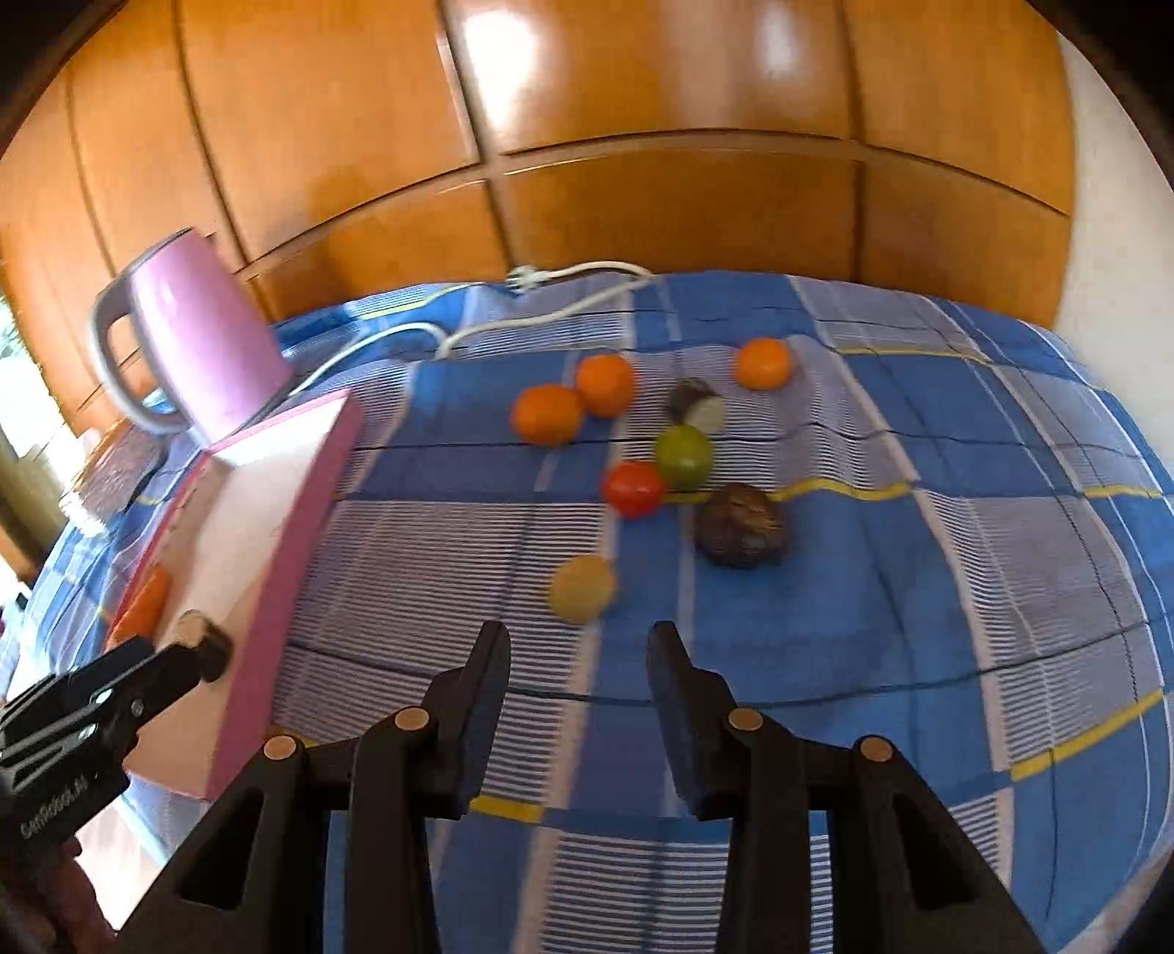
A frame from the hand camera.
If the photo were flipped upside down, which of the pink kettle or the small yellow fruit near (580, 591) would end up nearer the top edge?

The small yellow fruit.

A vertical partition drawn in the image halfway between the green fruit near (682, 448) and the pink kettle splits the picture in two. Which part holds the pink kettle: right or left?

Left.

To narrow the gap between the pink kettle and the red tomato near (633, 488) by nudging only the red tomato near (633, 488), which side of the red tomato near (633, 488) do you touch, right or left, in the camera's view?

Right.

